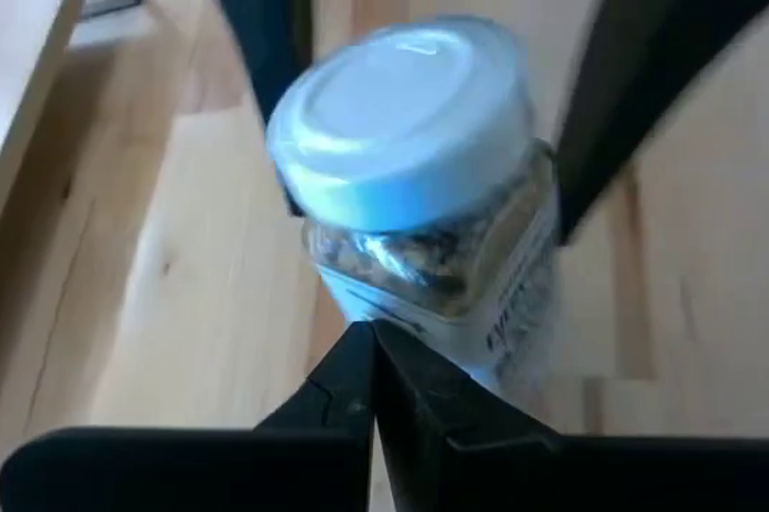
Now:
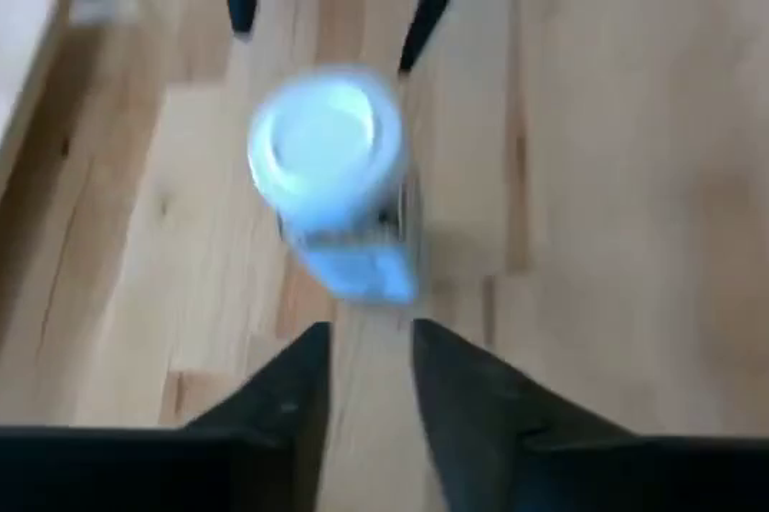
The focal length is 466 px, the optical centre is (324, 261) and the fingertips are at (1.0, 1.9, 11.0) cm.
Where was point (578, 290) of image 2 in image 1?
[729, 398]
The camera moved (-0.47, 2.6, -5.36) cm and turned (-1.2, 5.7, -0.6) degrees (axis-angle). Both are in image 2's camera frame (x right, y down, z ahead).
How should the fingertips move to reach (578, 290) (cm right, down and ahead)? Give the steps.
Same point in image 1: (729, 398)
Lens distortion: small
Without the rotation = (729, 398) rotated by (1.2, -5.7, 0.6) degrees = (651, 381)
Disparity in y = 381 - 290 = 91 px
Pixels from centre = 381 - 261 = 120 px
Depth = (focal length * move down - pixels from centre * move ahead) / disparity = (466 * 2.6 - 120 * (-5.36)) / 91 = (1211.6 - (-643.2)) / 91 = 1854.8 / 91 = 20.4 cm
Right of the camera = (x - centre x) * depth / focal length = (578 - 324) * 20.4 / 466 = 11.1 cm
Down from the camera = (y - centre y) * depth / focal length = (290 - 261) * 20.4 / 466 = 1.3 cm
From the fingertips = (right, down, depth) - fingertips = (11.1, 1.3, 20.4) - (1.0, 1.9, 11.0) = (10.1, -0.6, 9.4) cm
Is that point where the fingertips would close? no
